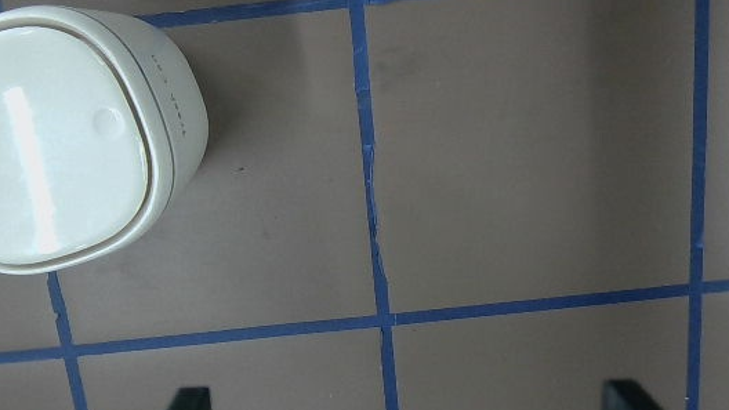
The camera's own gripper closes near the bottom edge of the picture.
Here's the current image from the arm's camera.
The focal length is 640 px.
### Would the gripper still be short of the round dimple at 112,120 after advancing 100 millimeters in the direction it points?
yep

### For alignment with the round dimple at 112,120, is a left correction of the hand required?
yep

